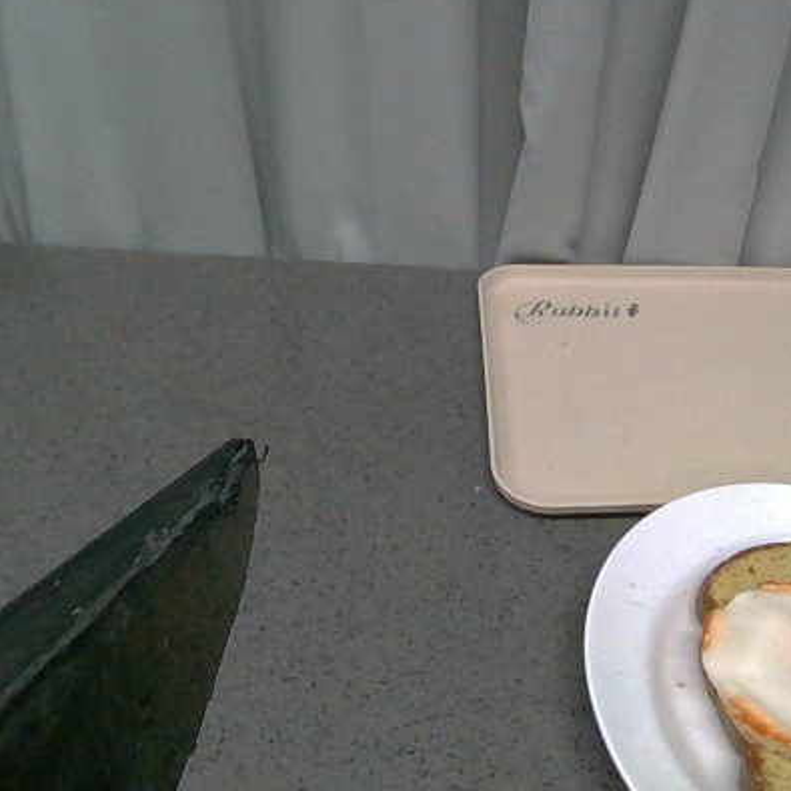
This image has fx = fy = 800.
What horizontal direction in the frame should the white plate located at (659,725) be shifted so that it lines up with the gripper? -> left
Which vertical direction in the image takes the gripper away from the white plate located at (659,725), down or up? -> up
